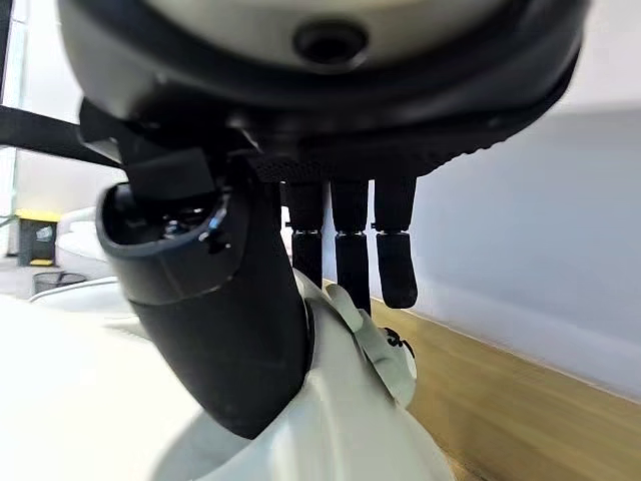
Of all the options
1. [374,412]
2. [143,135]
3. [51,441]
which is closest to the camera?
[143,135]

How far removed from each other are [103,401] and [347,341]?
0.16 m

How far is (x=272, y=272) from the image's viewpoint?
63 millimetres

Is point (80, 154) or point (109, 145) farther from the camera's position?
point (80, 154)

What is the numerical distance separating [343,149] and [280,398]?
59 mm

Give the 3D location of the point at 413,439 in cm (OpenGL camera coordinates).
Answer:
(2.8, -5.7, -9.1)

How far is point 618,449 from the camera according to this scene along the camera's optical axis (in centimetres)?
12.0

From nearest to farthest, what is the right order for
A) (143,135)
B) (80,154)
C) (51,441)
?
1. (143,135)
2. (51,441)
3. (80,154)

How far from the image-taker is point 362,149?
2.43 inches

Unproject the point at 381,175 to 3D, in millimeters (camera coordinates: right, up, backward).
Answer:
(15, 18, -74)

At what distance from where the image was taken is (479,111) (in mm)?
56

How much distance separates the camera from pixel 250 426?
0.07 m

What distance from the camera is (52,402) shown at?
0.16 m

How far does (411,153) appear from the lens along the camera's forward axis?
65 millimetres

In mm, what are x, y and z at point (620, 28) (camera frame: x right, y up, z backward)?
(153, 113, -147)

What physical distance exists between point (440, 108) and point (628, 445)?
161 millimetres

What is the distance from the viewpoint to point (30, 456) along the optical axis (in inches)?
5.27

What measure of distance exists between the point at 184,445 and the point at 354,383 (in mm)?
52

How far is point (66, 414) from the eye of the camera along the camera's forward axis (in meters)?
0.16

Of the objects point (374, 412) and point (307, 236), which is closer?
point (374, 412)

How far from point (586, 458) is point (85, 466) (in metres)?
0.22

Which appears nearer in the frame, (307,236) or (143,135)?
(143,135)

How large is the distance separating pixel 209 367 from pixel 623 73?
0.751 ft
